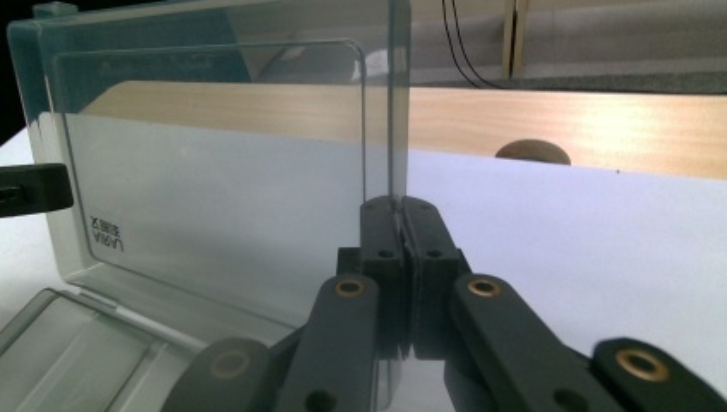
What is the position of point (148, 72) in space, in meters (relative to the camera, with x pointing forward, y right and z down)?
(0.181, -0.105, -0.065)

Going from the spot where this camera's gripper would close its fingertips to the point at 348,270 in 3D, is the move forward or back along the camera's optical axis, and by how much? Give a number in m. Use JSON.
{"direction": "back", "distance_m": 0.025}

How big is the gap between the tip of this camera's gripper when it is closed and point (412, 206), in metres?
0.010

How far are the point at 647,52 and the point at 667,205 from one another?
5.103 feet

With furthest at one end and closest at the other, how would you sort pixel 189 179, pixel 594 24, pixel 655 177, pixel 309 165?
pixel 594 24
pixel 655 177
pixel 189 179
pixel 309 165

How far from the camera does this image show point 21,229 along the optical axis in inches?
11.99

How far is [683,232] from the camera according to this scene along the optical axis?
7.21 inches

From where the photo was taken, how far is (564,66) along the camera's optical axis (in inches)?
56.36

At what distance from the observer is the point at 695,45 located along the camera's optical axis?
1.312 metres

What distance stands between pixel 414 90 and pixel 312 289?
23.9 cm

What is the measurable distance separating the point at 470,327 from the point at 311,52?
125 millimetres

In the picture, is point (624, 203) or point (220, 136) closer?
point (220, 136)

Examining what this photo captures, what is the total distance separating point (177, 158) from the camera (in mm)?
185

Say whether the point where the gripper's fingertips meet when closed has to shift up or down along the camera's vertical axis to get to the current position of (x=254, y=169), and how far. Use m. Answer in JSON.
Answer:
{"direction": "up", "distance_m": 0.023}

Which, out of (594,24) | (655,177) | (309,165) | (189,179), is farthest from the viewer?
(594,24)

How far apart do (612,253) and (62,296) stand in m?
0.285

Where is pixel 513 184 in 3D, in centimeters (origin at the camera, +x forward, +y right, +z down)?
(22.5, 9.1, -1.3)

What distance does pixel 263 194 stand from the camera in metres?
0.174

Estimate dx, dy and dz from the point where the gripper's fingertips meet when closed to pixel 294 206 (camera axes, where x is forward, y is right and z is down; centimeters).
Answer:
(5.8, -4.0, -0.6)

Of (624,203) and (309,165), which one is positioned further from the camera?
(624,203)

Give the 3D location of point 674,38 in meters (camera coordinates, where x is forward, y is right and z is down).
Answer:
(1.342, 1.130, -0.604)

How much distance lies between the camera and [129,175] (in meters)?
0.196

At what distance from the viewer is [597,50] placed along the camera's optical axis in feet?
4.645

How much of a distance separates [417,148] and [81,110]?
218 mm

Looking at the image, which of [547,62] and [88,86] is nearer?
[88,86]

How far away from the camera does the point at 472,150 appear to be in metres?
0.283

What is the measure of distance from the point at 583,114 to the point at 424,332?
27.0 centimetres
